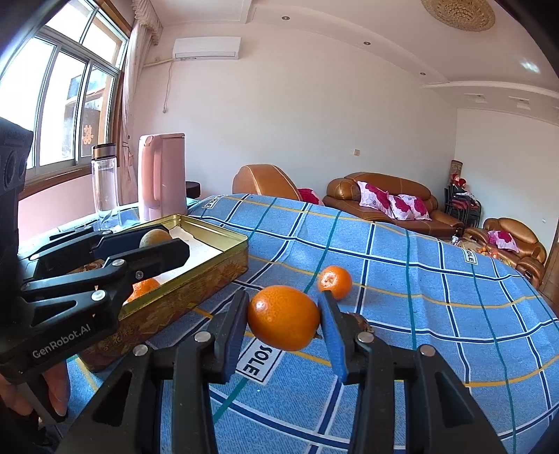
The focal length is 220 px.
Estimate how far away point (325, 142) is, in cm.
253.1
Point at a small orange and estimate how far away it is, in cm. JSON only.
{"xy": [334, 282], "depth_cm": 26.3}
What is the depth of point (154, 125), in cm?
193.4
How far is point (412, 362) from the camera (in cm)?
6.1
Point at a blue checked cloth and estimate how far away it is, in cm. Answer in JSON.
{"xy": [436, 297], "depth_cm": 27.1}
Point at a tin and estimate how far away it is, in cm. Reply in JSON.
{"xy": [212, 261], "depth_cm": 25.0}
